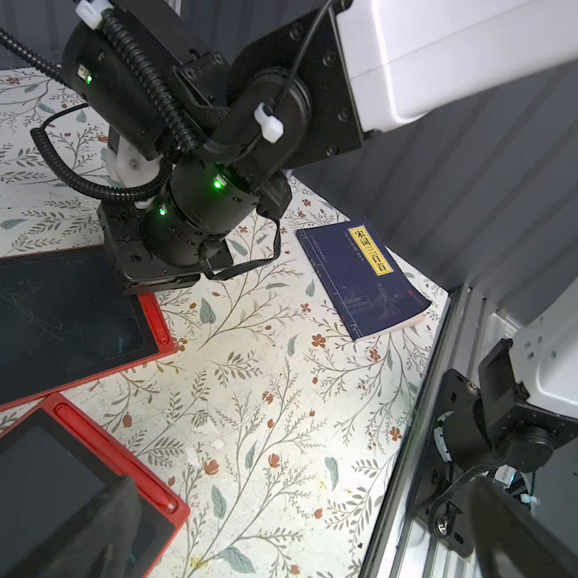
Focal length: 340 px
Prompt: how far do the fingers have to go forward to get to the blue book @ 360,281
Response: 37.9 cm

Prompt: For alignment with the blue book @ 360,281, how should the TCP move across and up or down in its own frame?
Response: 8.7 cm right; 10.8 cm down

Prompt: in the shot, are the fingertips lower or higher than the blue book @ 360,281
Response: lower

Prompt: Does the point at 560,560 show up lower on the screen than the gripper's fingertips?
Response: yes

